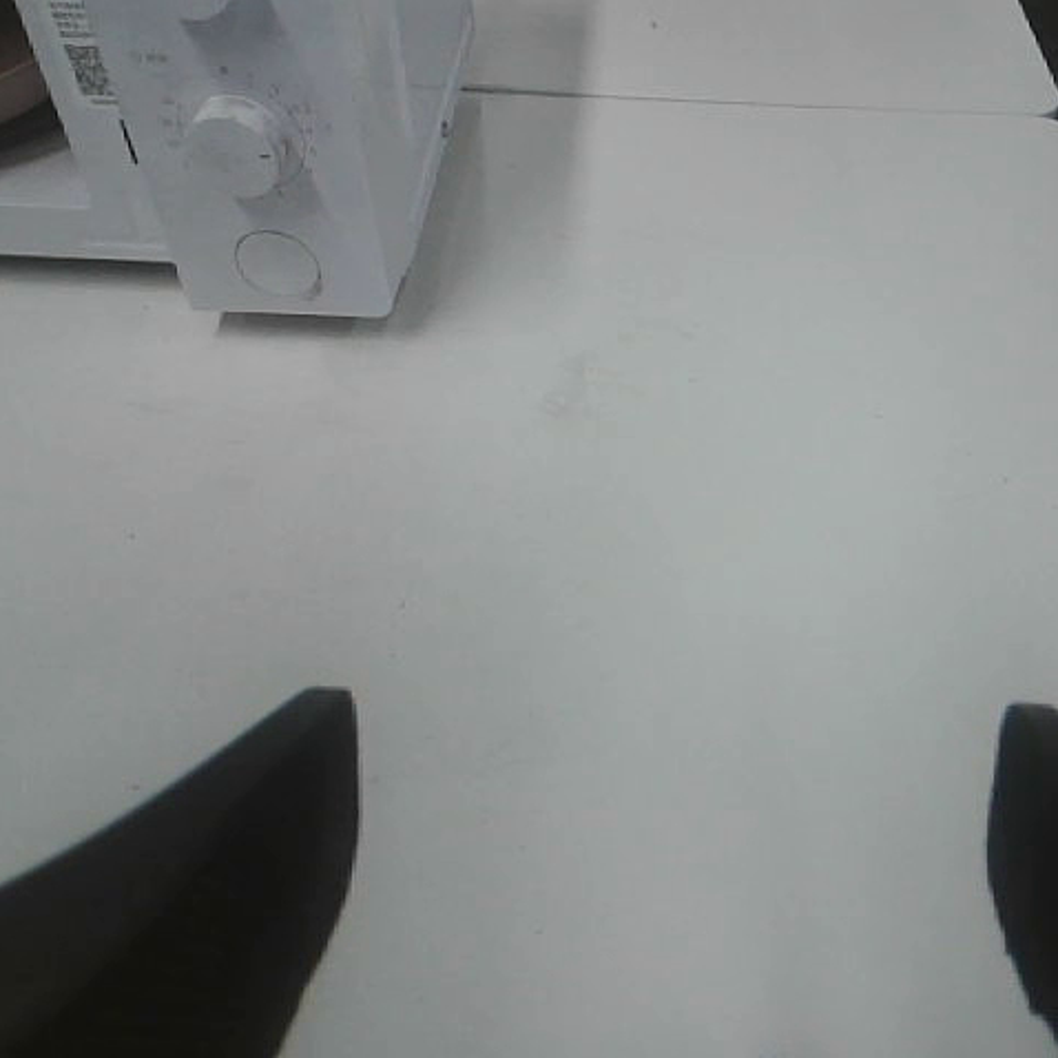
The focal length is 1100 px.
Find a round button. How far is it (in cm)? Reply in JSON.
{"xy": [277, 262], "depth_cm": 49.7}
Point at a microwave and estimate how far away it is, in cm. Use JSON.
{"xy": [249, 140], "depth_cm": 43.6}
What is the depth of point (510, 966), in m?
0.341
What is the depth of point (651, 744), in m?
0.394
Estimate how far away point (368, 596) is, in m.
0.432
